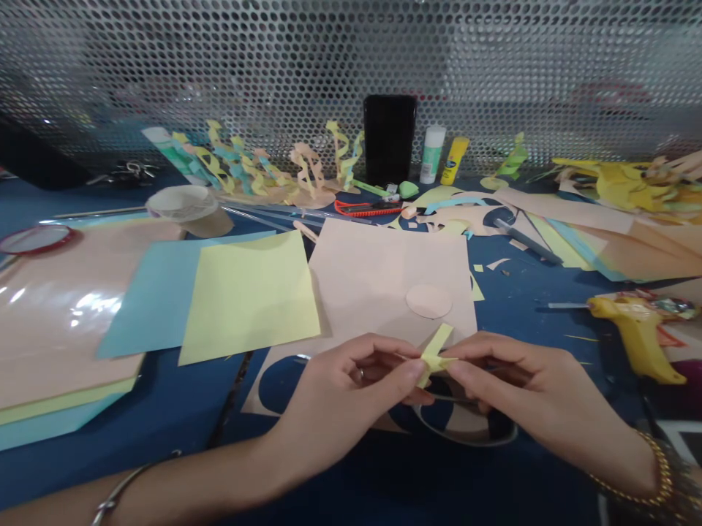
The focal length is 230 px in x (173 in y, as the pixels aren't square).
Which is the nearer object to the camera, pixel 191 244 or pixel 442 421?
pixel 442 421

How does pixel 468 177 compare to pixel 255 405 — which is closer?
pixel 255 405

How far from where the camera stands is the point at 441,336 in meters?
0.228

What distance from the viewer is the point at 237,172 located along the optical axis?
39.6 cm

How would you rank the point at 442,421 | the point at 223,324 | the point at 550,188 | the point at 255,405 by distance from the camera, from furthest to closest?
the point at 550,188
the point at 223,324
the point at 255,405
the point at 442,421

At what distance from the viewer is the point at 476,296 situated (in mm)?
258

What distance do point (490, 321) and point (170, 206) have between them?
41.9cm

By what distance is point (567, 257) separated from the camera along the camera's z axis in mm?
279

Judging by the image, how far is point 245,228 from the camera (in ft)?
1.241

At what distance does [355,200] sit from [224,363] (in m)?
0.345

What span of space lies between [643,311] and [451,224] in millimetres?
252

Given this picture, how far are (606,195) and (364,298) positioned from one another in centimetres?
47.6

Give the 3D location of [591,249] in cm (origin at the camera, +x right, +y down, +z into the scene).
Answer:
(34.3, -2.5, 28.3)

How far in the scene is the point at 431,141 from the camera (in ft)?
1.153

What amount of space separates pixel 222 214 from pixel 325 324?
266mm

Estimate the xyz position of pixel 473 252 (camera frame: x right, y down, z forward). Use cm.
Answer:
(17.3, -1.9, 30.2)

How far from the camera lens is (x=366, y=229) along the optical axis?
338 millimetres

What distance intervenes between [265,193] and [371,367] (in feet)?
1.320

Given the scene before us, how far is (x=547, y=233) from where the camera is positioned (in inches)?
12.19

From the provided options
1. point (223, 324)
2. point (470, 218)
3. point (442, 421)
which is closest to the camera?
point (442, 421)

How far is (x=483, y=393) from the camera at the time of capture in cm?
13.2

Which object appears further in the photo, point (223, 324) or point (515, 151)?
point (515, 151)

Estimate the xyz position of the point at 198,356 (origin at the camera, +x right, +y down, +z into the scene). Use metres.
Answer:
(-0.146, 0.122, 0.250)
